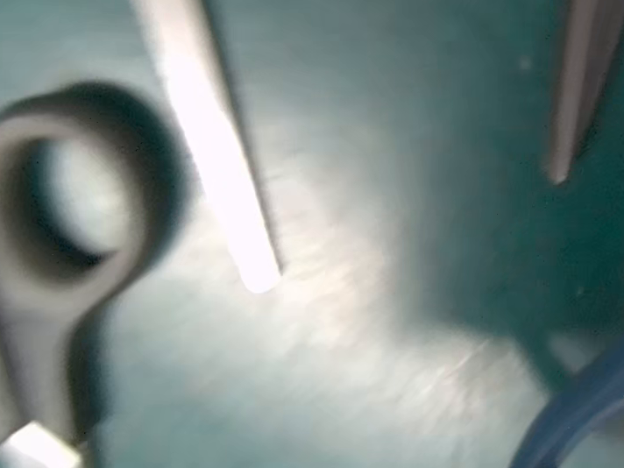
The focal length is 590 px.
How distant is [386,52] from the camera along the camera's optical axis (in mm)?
108

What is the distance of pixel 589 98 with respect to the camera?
0.321ft

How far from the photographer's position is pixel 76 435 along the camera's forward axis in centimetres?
14.3

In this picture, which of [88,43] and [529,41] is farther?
[88,43]

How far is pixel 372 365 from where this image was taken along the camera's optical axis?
0.128 meters

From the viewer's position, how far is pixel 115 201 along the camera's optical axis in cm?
13.0

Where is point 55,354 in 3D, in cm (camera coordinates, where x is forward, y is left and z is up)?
(13.4, 4.6, -2.1)

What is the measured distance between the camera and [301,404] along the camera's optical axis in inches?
5.28

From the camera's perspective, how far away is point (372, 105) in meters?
0.111

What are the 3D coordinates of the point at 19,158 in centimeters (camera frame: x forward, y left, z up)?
(12.7, 5.1, 1.4)

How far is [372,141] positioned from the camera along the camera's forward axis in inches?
4.46

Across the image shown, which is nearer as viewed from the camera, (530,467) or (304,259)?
(530,467)

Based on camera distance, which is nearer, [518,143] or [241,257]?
[518,143]

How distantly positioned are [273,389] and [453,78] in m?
0.072

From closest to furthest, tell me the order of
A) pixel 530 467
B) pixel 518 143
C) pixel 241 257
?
pixel 530 467, pixel 518 143, pixel 241 257

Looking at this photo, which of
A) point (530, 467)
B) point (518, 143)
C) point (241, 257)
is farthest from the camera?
point (241, 257)

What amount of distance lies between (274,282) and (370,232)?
22mm

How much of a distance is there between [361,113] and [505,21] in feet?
0.102

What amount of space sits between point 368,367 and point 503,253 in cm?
3.7

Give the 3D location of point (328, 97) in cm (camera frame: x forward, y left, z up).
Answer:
(11.3, -0.4, 2.4)

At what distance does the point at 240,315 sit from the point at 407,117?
0.170 feet

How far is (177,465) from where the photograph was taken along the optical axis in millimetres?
146

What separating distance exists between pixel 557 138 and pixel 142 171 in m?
0.078
